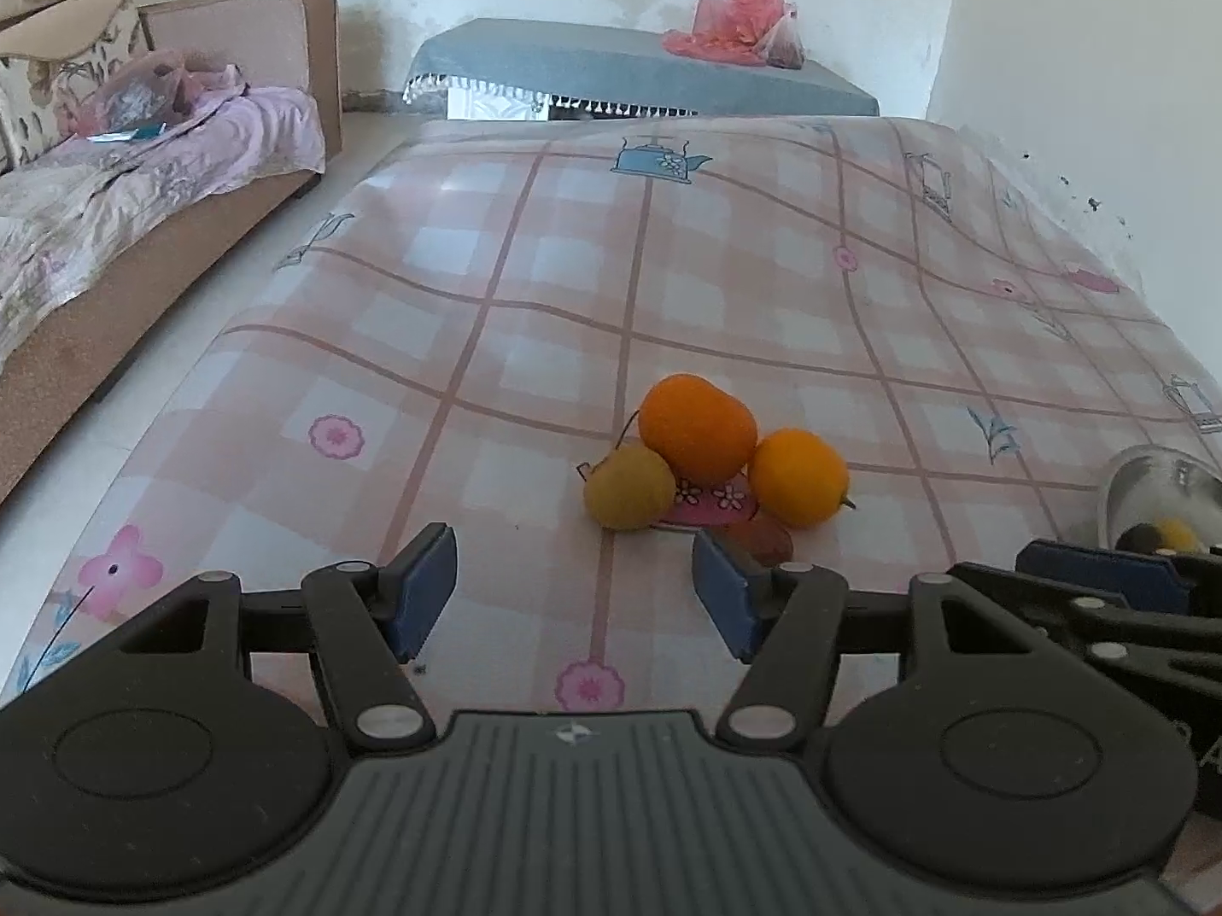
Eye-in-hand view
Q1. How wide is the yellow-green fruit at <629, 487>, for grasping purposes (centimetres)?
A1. 2.9 centimetres

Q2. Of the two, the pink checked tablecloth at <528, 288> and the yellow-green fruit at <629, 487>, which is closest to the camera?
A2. the yellow-green fruit

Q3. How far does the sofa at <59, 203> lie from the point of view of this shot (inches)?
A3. 31.3 inches

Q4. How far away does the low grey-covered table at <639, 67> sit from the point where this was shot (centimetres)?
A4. 148.9 centimetres

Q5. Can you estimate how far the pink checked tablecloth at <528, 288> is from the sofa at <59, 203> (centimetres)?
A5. 105.6 centimetres

